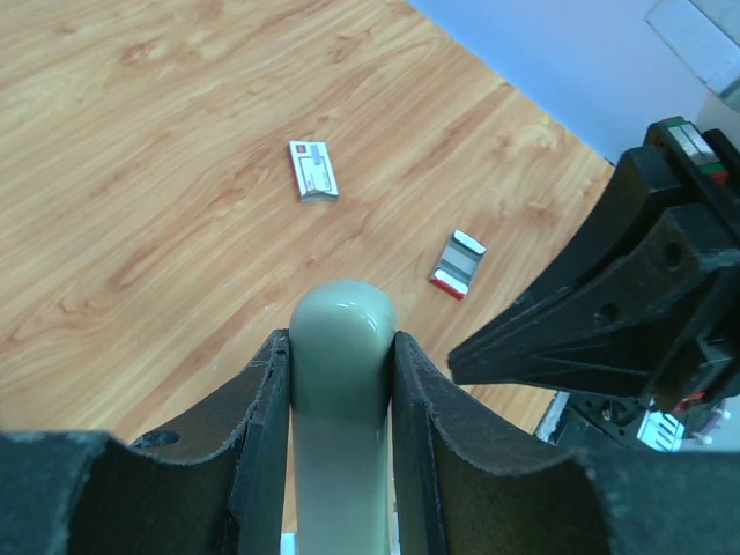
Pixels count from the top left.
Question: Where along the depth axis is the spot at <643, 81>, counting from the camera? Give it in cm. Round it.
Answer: approximately 65 centimeters

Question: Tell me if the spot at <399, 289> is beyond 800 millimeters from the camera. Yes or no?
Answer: no

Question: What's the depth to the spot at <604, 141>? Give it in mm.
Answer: approximately 721 millimeters

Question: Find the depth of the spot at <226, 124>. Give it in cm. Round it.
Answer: approximately 51 centimeters

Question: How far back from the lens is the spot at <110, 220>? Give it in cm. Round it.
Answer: approximately 43 centimeters

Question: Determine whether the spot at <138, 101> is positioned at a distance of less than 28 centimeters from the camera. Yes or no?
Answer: no

